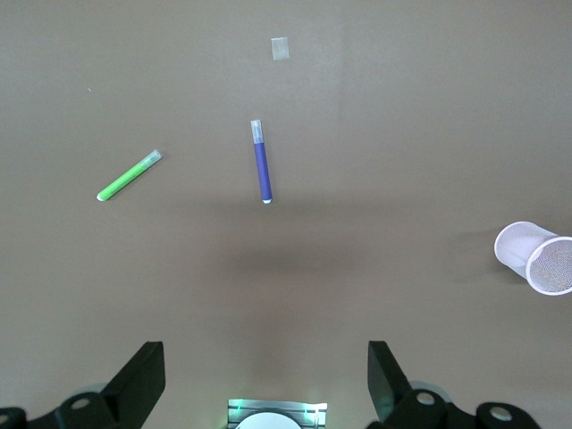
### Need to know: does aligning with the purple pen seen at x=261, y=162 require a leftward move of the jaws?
yes

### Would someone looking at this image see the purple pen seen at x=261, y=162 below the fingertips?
no

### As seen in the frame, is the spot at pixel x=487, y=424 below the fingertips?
yes

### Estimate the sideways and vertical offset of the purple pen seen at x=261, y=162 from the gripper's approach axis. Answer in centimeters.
3 centimeters left, 12 centimeters up

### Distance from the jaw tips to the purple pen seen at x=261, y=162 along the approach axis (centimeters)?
39 centimeters

